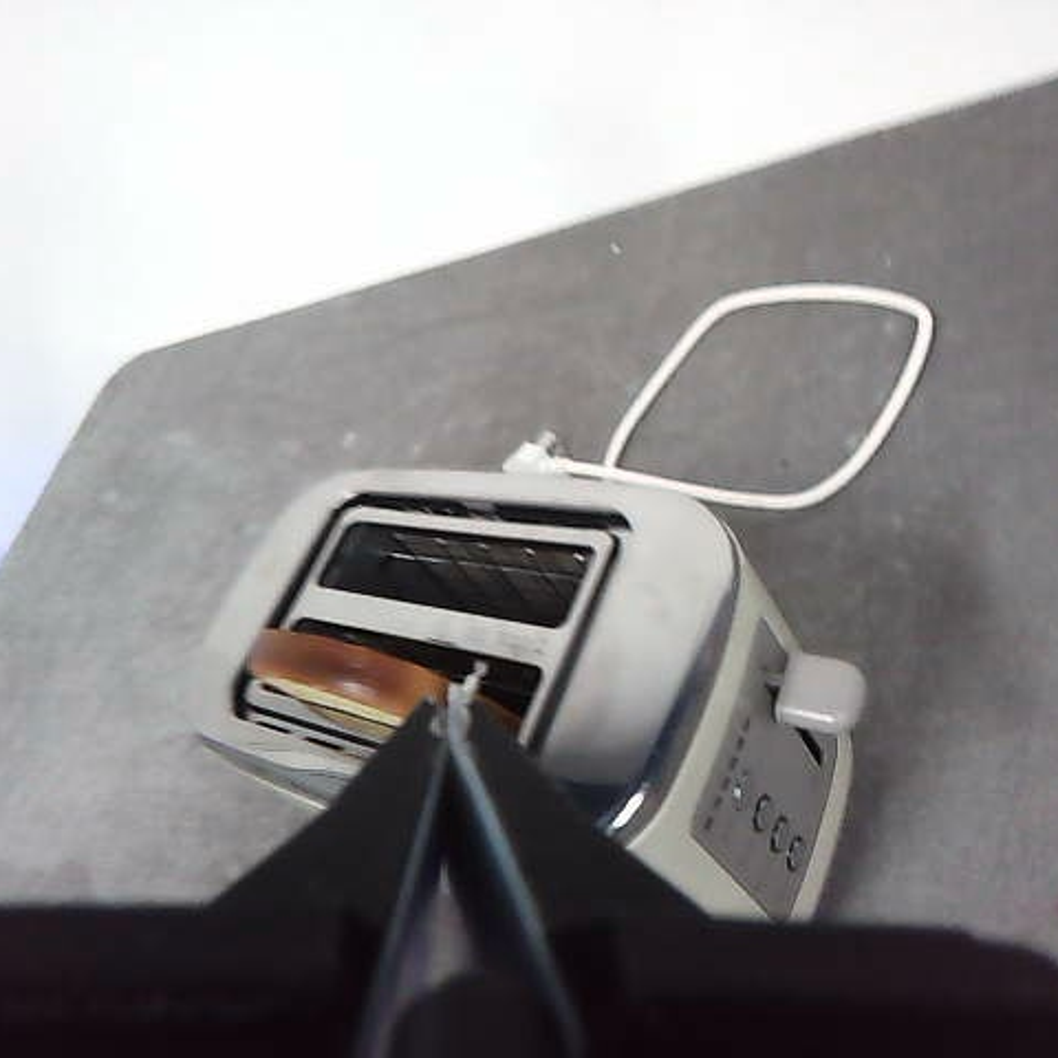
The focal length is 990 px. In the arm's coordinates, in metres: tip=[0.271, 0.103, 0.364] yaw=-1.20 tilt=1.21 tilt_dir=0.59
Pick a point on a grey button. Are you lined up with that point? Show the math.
Grey button: at (818, 695)
Where the gripper would land if it went straight down: below the picture
Offset right in the picture: about 0.021 m
Offset up in the picture: about 0.127 m
Picture right, in the arm's axes = (cos(yaw), sin(yaw)) = (cos(-1.20), sin(-1.20)) = (0.362, -0.932)
Picture up, in the arm's axes = (-sin(yaw), cos(yaw)) = (0.932, 0.362)
Move = offset right * picture right + offset up * picture up = 0.021 * (0.362, -0.932) + 0.127 * (0.932, 0.362) = (0.126, 0.026) m
Target = tip + move = (0.271, 0.103) + (0.126, 0.026) = (0.397, 0.129) m
Length of the move = sqrt(0.126^2 + 0.026^2) = 0.129 m
Lined up (within 0.02 m)? 0.129 >= 0.02, so no
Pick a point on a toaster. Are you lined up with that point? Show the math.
Toaster: at (671, 640)
Where the gripper would land if it went straight down: below the picture
Offset right in the picture: about -0.013 m
Offset up in the picture: about 0.132 m
Picture right, in the arm's axes = (cos(yaw), sin(yaw)) = (cos(-1.20), sin(-1.20)) = (0.362, -0.932)
Picture up, in the arm's axes = (-sin(yaw), cos(yaw)) = (0.932, 0.362)
Move = offset right * picture right + offset up * picture up = -0.013 * (0.362, -0.932) + 0.132 * (0.932, 0.362) = (0.118, 0.060) m
Target = tip + move = (0.271, 0.103) + (0.118, 0.060) = (0.389, 0.163) m
Length of the move = sqrt(0.118^2 + 0.060^2) = 0.132 m
Lined up (within 0.02 m)? 0.132 >= 0.02, so no
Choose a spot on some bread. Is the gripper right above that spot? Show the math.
Bread: at (338, 671)
Where the gripper would land if it went straight down: below the picture
Offset right in the picture: about -0.133 m
Offset up in the picture: about 0.146 m
Picture right, in the arm's axes = (cos(yaw), sin(yaw)) = (cos(-1.20), sin(-1.20)) = (0.362, -0.932)
Picture up, in the arm's axes = (-sin(yaw), cos(yaw)) = (0.932, 0.362)
Move = offset right * picture right + offset up * picture up = -0.133 * (0.362, -0.932) + 0.146 * (0.932, 0.362) = (0.088, 0.177) m
Target = tip + move = (0.271, 0.103) + (0.088, 0.177) = (0.359, 0.280) m
Length of the move = sqrt(0.088^2 + 0.177^2) = 0.198 m
Lined up (within 0.02 m)? 0.198 >= 0.02, so no
